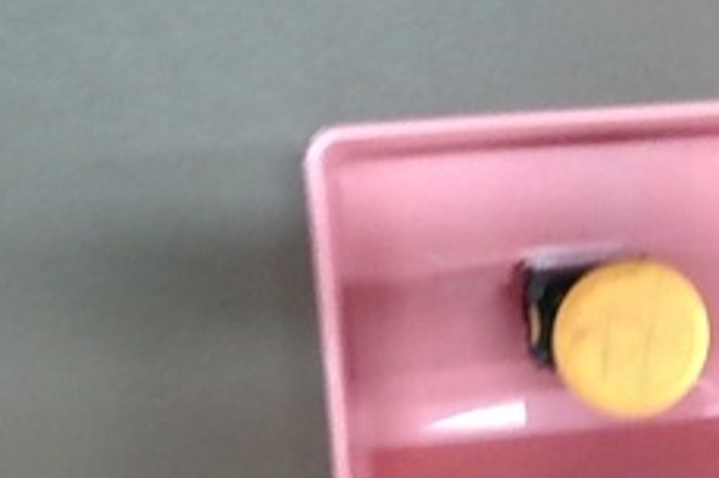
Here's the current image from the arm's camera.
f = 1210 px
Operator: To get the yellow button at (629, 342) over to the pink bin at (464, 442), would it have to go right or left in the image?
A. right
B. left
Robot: B. left
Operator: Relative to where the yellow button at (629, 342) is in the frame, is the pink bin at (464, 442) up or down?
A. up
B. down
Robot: B. down
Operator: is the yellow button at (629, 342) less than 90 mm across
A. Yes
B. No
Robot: A. Yes
